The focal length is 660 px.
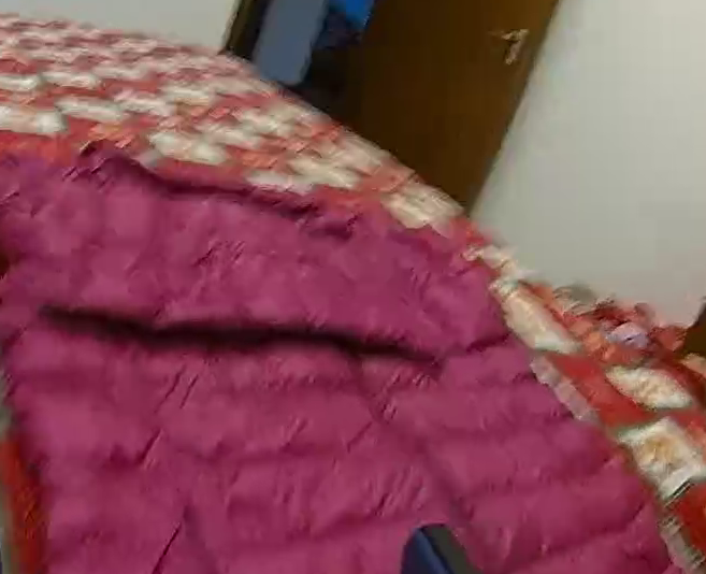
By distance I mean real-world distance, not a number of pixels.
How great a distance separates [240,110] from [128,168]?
1.753 ft

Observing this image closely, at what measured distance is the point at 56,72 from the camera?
862mm

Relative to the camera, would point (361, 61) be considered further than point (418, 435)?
Yes

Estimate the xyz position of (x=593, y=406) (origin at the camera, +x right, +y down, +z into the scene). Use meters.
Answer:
(0.215, 0.098, 0.555)

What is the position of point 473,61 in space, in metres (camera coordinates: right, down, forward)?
(0.510, -0.895, 2.551)

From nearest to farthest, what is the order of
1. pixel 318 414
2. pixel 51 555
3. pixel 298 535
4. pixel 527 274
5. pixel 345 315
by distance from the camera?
pixel 51 555
pixel 298 535
pixel 318 414
pixel 345 315
pixel 527 274

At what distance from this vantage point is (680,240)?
1.95m

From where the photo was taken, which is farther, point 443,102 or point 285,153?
point 443,102

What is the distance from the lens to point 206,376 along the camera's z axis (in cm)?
35.0

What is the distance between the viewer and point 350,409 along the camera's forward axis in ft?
1.26

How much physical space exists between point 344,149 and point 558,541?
76.8 cm

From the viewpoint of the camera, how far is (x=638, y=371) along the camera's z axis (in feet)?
2.21

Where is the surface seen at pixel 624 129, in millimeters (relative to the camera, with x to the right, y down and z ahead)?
(954, -546, 2128)

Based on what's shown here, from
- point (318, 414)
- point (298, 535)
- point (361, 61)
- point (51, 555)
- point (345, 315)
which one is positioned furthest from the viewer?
point (361, 61)

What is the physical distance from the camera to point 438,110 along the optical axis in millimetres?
2704

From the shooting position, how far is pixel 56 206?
404 millimetres

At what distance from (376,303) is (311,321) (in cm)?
7.7

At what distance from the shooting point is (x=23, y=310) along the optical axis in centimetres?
32.0

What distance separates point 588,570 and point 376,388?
17.6cm

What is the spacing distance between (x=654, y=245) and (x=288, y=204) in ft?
5.91

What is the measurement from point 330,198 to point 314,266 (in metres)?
0.31

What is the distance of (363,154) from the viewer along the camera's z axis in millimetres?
1064

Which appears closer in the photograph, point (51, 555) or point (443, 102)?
point (51, 555)
